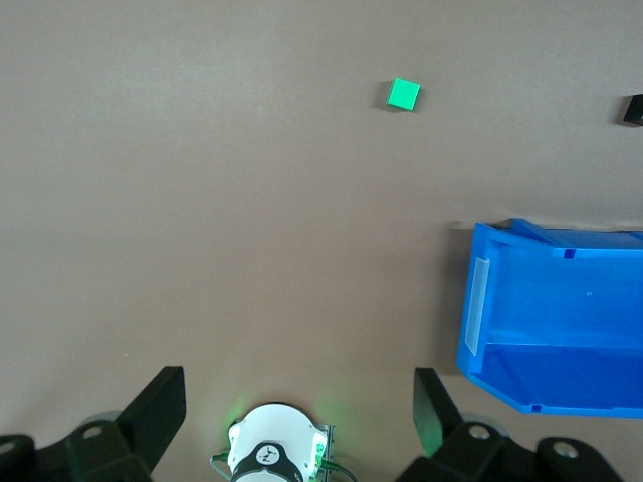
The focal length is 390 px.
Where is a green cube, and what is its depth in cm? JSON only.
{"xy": [403, 95], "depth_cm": 53.8}
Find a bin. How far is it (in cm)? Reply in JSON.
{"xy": [481, 301], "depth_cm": 57.4}
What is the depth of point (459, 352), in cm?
64.4
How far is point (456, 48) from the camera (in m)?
0.54
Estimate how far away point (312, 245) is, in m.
0.64
